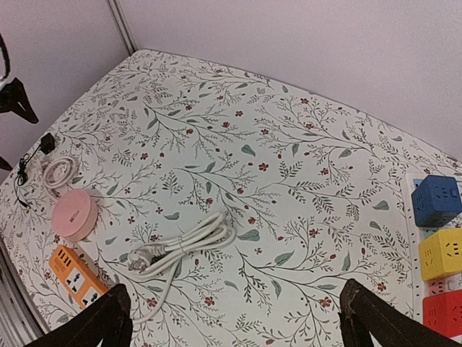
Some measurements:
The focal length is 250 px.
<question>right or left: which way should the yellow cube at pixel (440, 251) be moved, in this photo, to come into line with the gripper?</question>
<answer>left</answer>
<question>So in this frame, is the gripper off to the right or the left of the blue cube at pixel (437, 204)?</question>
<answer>left</answer>
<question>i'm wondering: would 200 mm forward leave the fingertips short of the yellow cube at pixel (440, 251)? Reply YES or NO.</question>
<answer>NO</answer>
